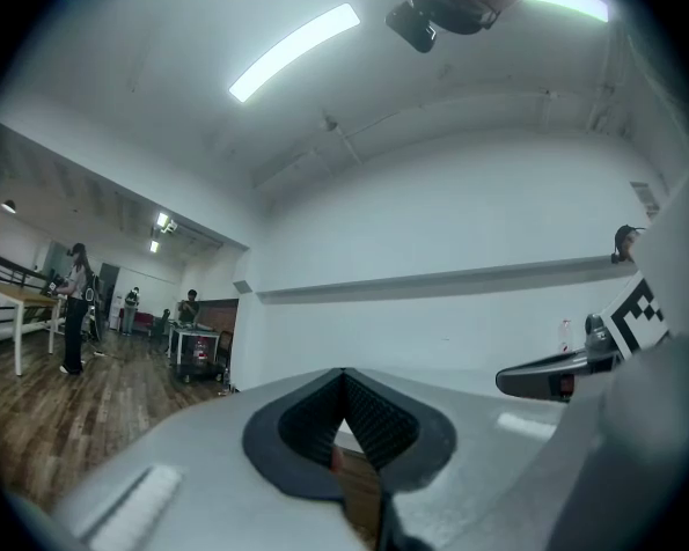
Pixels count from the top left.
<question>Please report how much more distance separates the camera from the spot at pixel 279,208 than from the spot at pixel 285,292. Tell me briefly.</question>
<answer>I'd say 0.46 m.</answer>
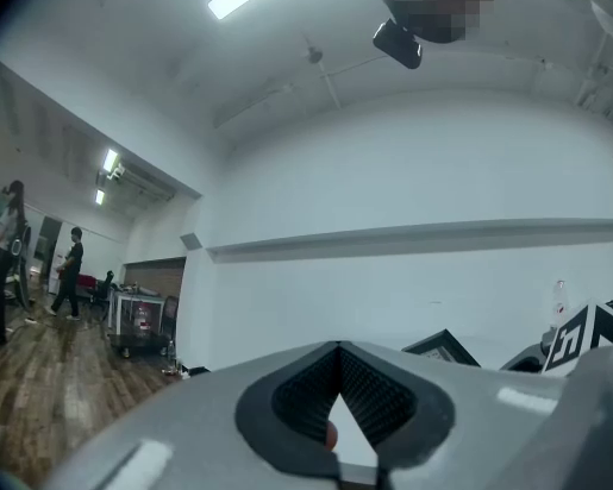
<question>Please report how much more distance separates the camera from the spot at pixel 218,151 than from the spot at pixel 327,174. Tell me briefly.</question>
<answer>I'd say 0.79 m.</answer>
